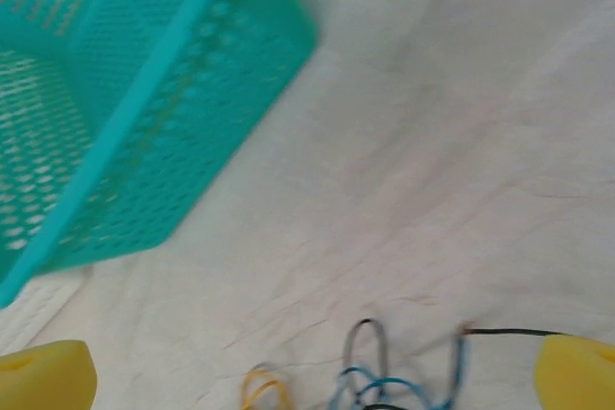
measured fingertip distance to the teal basket at (122, 51): 38.5 centimetres
